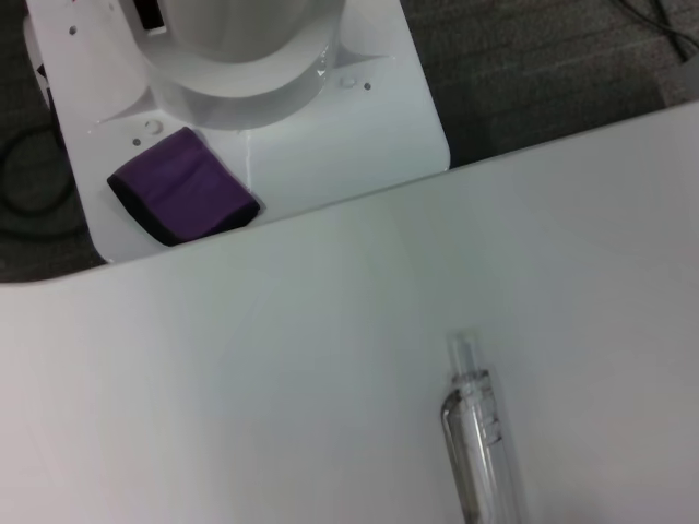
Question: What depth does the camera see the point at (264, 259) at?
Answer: Around 19.3cm.

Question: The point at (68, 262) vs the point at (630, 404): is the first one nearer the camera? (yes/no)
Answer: No.

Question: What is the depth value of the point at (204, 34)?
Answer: Around 56.5cm.

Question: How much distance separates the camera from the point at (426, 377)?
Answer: Around 19.3cm.

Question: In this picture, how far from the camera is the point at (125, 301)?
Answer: Around 18.6cm.

